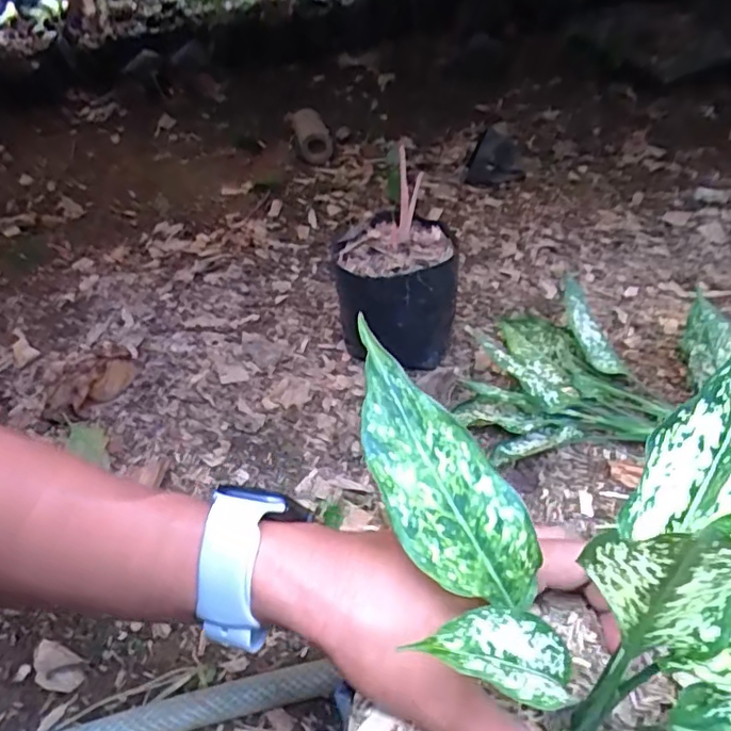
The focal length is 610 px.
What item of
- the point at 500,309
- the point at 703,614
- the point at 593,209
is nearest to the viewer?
the point at 703,614

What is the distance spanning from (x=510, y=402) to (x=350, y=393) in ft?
0.524

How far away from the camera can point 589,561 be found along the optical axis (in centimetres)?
18.1

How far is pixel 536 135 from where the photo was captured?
3.466 ft

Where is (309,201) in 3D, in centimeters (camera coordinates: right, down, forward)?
(-8.5, -24.8, 91.9)

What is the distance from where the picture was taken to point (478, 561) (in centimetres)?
24.8

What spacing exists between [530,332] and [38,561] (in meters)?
0.446

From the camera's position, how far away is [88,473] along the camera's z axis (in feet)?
0.943

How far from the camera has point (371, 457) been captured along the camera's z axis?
248 mm

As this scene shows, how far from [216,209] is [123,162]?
0.904 feet

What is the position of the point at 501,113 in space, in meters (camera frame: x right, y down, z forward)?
(0.241, -0.446, 1.072)

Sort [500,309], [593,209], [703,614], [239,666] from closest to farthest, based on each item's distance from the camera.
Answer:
[703,614] → [239,666] → [500,309] → [593,209]

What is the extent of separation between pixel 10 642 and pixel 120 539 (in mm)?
266

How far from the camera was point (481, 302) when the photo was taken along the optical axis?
0.707m

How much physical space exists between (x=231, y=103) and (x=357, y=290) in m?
0.854

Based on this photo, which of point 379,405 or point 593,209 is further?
point 593,209

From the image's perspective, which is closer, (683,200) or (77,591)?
(77,591)

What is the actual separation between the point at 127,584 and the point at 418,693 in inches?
5.11

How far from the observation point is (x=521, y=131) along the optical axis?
1.052 meters

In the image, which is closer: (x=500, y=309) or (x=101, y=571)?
(x=101, y=571)

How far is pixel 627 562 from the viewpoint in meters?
0.161

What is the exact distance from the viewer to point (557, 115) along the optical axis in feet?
3.398

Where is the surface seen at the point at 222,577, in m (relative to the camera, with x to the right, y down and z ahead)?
(-0.059, 0.087, 0.250)
